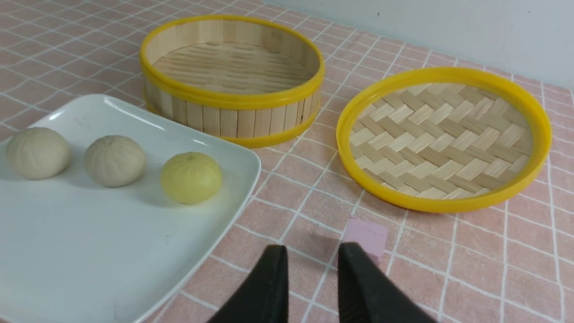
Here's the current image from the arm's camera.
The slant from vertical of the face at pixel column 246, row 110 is 0 deg.
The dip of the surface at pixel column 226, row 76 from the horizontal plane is 1 deg.
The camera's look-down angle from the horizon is 40 deg.
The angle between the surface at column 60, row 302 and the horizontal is 0 deg.
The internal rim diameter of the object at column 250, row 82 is 0.216 m.
